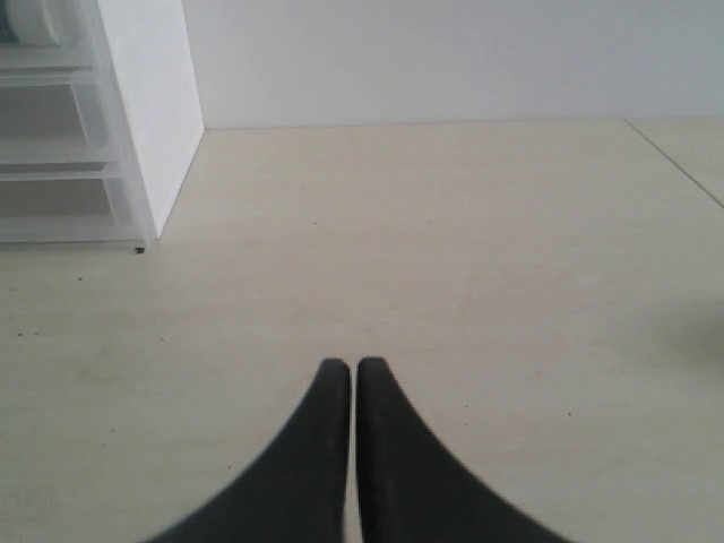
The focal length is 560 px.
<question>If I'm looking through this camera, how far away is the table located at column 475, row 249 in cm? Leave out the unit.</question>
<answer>46.4</answer>
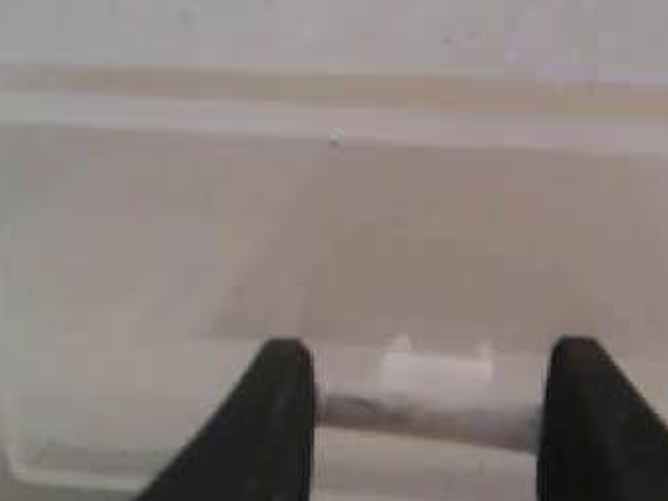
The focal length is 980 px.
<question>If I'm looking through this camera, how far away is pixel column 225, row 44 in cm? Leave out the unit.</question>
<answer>13.7</answer>
